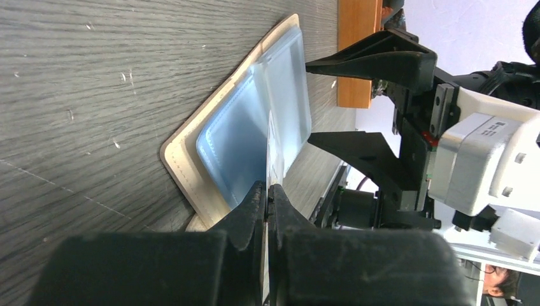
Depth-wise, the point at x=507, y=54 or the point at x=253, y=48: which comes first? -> the point at x=253, y=48
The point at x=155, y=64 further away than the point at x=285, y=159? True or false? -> false
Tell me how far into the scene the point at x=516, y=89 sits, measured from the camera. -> 18.8 cm
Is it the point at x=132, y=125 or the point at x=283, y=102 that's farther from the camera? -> the point at x=283, y=102
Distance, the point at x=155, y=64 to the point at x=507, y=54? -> 68.9 cm
